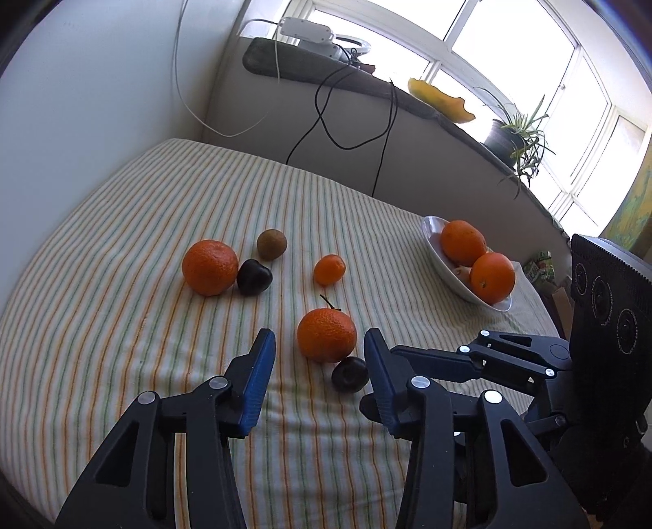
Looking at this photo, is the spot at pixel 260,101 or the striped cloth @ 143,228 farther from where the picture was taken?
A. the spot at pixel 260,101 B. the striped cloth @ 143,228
A
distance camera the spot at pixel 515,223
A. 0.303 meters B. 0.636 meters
B
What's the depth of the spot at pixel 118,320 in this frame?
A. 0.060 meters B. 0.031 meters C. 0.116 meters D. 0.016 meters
C
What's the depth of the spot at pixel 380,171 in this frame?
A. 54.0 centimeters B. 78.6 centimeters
A
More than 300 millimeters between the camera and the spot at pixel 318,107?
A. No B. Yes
B
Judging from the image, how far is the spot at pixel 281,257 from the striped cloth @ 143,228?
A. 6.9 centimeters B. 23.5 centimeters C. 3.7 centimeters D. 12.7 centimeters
D
